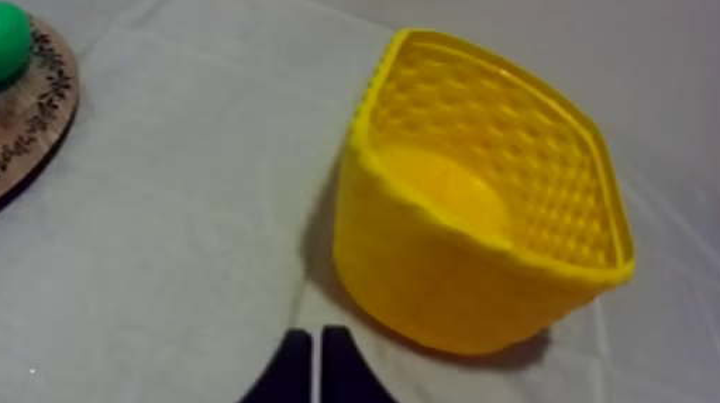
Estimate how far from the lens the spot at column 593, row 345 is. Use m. 0.379 m or so.
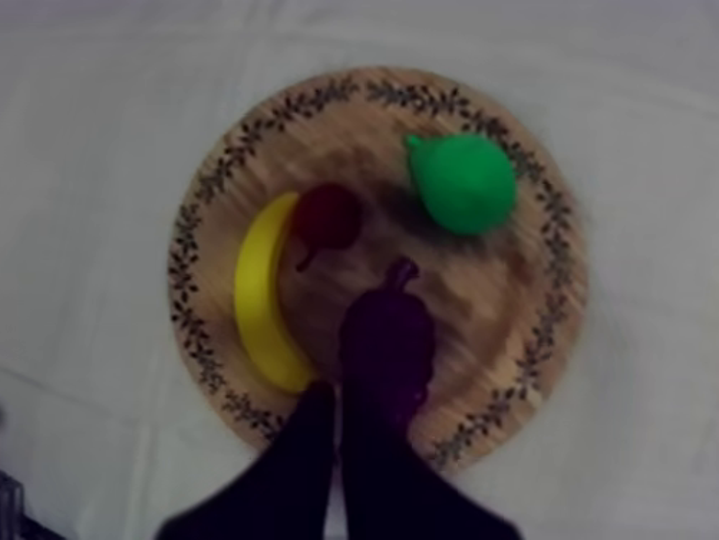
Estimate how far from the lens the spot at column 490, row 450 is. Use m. 0.368 m or so.
